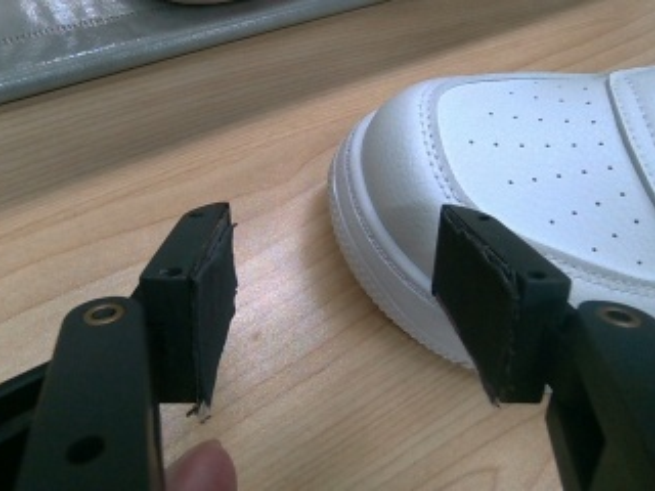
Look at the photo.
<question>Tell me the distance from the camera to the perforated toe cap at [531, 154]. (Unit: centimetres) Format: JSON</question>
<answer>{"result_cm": 14.5}</answer>
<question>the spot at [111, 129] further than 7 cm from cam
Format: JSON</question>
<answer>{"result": true}</answer>
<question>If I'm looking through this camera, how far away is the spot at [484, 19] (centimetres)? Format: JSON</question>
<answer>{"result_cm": 25.6}</answer>
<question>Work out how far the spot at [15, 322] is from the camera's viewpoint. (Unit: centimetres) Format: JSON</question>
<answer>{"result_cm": 12.7}</answer>
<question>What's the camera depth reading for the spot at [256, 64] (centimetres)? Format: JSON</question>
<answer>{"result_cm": 19.8}</answer>
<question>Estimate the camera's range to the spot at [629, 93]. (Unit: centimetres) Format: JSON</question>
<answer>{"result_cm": 15.4}</answer>
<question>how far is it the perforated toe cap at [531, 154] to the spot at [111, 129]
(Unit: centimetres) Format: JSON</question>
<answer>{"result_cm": 14.9}</answer>
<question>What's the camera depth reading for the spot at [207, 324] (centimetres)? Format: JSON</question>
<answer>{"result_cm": 8.3}</answer>
